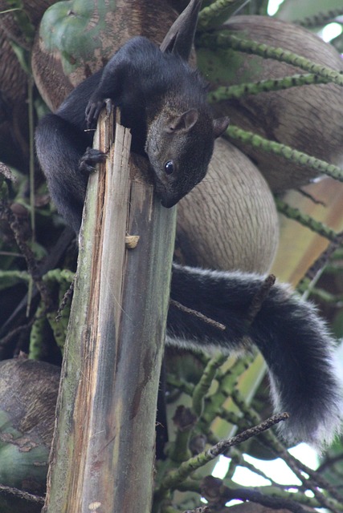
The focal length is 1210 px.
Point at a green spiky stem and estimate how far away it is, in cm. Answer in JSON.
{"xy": [263, 86], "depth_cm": 90.2}
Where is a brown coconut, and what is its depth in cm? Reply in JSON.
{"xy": [229, 217], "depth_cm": 96.5}
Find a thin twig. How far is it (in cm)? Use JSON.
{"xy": [198, 315], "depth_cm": 77.9}
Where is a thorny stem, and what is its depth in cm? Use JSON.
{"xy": [214, 453], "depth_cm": 73.1}
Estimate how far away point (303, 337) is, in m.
0.927
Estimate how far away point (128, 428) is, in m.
0.704
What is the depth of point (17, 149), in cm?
110.2
